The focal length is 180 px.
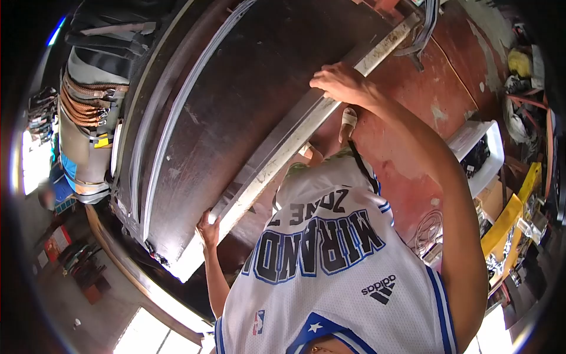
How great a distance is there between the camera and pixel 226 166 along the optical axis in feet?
1.820

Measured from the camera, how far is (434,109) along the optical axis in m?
1.065

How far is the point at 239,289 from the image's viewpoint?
240 mm

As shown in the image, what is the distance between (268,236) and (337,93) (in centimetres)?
29.8

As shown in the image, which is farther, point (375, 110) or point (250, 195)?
point (250, 195)

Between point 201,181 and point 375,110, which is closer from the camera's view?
point 375,110

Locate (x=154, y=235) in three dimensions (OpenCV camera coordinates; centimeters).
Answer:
(-78.0, 32.4, 76.1)

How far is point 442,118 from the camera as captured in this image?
1066mm

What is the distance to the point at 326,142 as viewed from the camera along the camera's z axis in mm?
1326

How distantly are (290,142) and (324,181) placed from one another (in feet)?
0.468

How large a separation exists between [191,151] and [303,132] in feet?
1.265

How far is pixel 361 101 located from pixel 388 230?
233 mm

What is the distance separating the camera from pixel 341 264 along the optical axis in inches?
9.44

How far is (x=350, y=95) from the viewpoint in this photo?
0.295m

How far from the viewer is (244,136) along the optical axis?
0.511 m

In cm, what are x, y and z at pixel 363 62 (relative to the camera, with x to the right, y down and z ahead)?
(18.9, -30.6, 38.7)

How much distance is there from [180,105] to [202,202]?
1.164ft

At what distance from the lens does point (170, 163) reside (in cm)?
57.4

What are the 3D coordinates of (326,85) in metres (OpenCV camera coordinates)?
(0.063, -0.174, 0.309)

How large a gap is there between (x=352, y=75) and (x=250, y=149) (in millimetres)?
355
